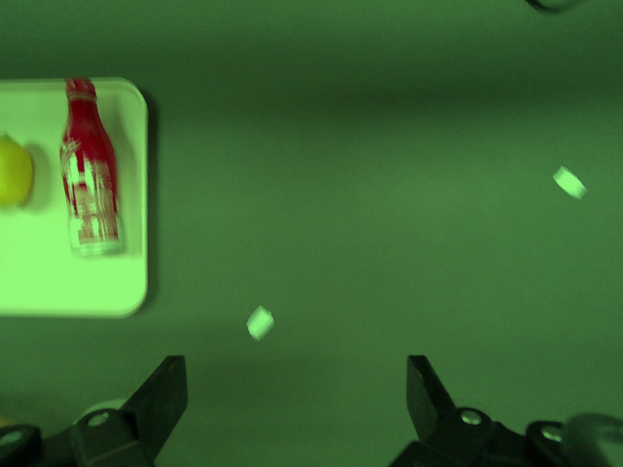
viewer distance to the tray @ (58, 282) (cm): 43.9
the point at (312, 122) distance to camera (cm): 42.5
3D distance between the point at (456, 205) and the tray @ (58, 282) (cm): 46.9
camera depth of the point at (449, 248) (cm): 42.0
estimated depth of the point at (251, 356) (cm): 42.8
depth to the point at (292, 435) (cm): 42.9
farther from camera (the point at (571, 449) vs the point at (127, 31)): point at (127, 31)
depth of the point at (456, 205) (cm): 41.9
